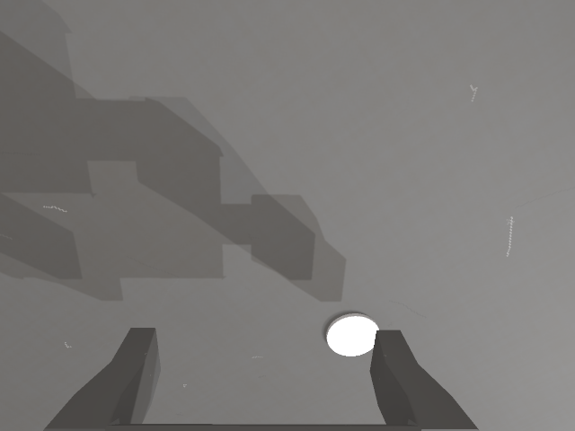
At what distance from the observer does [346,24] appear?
14.0 centimetres

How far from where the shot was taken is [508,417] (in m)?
0.228

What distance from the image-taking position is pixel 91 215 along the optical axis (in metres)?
0.168

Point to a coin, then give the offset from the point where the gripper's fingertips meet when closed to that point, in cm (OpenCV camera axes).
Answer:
(351, 334), offset (3.4, 0.1, 2.8)

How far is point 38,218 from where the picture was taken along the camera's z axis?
0.168m

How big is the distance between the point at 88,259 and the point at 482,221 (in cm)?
14.8

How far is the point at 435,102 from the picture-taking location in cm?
15.2

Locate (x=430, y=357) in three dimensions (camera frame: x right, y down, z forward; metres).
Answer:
(0.063, 0.063, 0.207)

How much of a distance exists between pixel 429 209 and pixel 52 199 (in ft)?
0.442

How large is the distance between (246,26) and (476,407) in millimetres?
199

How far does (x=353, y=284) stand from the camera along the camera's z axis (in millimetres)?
186

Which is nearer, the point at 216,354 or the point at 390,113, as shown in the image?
the point at 390,113

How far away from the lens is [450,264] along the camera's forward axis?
7.22 inches

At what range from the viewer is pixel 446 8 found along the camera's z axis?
139mm

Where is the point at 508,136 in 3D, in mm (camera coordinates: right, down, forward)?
(75, -27, 159)

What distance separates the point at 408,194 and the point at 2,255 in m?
0.152

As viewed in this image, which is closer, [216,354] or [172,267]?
[172,267]
